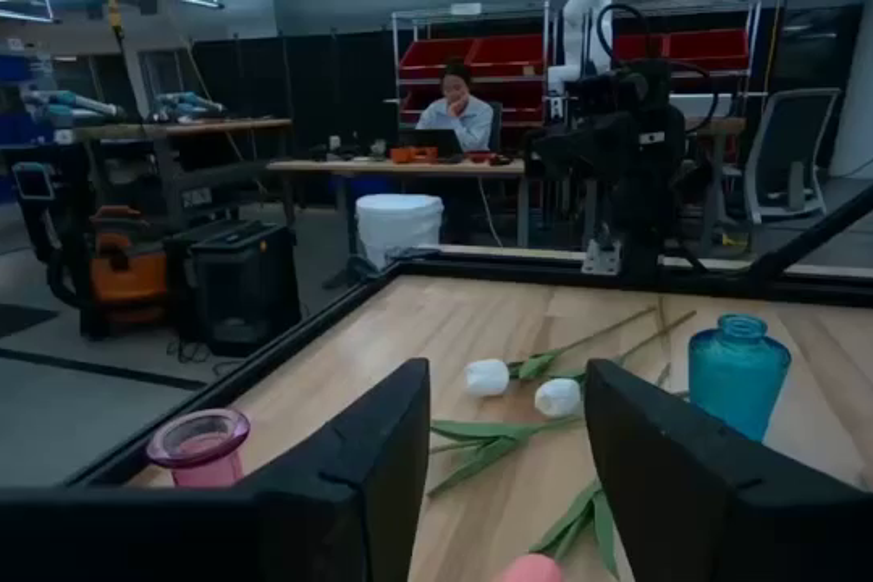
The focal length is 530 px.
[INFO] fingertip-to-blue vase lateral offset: 0.18 meters to the right
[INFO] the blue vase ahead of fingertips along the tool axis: 0.23 meters
